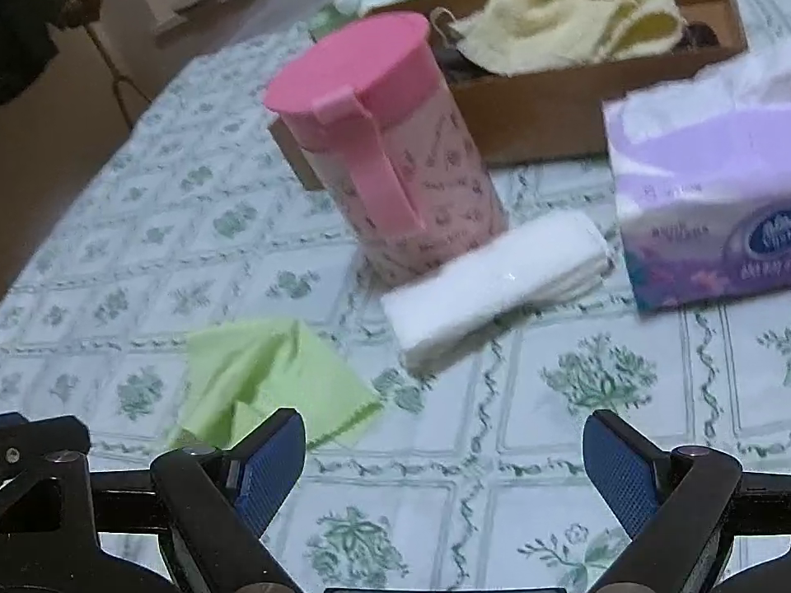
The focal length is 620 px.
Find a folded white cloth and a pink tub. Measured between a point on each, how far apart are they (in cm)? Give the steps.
Folded white cloth: pixel (494, 284), depth ≈ 30.1 cm
Pink tub: pixel (387, 164), depth ≈ 27.9 cm
Gap in the image plane ≈ 7.5 cm
Depth gap = 30.1 - 27.9 = 2.2 cm
Distance = √(gap in the image plane² + depth gap²) = √(7.5² + 2.2²) = 7.8 cm
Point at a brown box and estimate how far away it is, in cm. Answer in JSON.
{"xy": [552, 108], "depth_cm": 35.5}
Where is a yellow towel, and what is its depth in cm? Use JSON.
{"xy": [570, 21], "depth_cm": 43.2}
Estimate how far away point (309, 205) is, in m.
0.46
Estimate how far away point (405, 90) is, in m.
0.28
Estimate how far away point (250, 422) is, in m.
0.31
